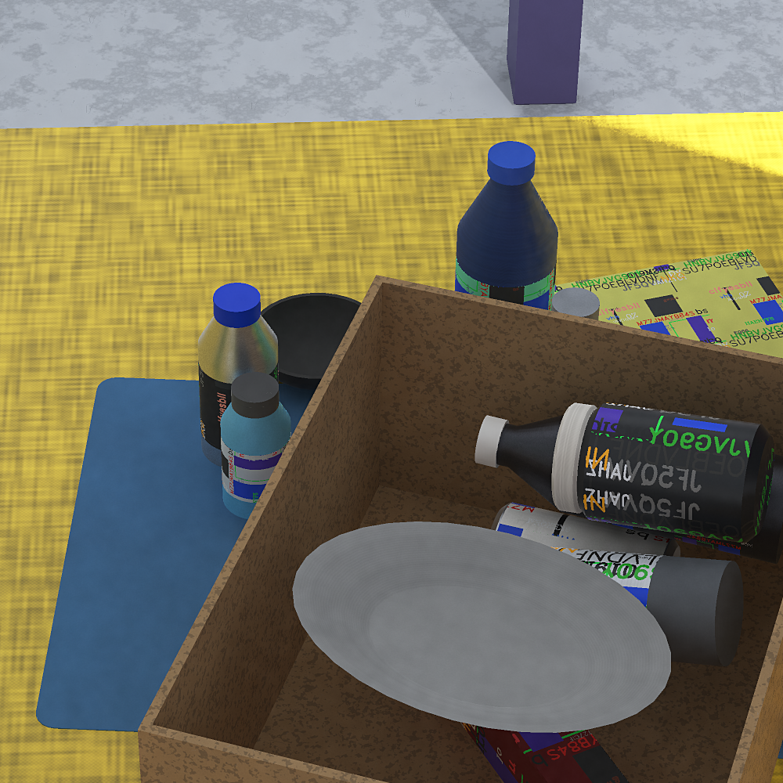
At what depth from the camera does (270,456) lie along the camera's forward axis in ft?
5.870

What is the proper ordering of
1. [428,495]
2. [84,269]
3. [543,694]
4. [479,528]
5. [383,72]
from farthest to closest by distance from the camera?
[383,72] > [84,269] > [428,495] > [479,528] > [543,694]

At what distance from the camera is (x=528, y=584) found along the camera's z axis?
5.265 ft

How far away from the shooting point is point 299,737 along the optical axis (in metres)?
1.672

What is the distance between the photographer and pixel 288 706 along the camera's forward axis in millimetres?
1692

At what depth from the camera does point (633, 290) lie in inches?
78.35

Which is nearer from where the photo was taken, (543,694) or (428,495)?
(543,694)

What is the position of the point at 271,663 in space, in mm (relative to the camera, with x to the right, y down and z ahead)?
(-70, 160, 1665)

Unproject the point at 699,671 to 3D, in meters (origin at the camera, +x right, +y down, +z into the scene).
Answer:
(0.187, 0.170, 1.719)

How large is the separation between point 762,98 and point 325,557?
182.2cm

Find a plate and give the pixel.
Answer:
[481, 626]

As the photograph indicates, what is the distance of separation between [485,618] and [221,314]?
0.323 metres

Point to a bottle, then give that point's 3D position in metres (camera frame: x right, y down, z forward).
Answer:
[251,440], at (-0.088, 0.031, 1.779)

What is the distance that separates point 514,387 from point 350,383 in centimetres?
11.1

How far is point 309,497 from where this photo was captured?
1672mm

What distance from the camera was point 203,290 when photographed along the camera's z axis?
200.4 centimetres

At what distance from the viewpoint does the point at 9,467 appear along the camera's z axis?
6.092ft

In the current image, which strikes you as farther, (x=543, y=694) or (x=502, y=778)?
(x=502, y=778)

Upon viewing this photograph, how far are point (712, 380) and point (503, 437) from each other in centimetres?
13.0
